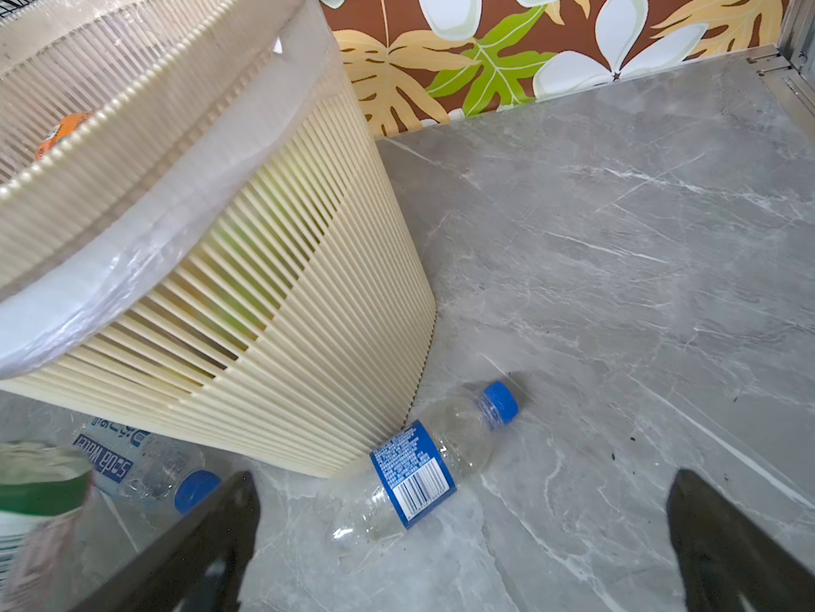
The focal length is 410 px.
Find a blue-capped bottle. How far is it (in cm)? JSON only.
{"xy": [389, 488], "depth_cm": 26.9}
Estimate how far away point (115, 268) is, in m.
0.131
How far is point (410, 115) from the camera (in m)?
0.631
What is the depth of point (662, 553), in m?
0.266
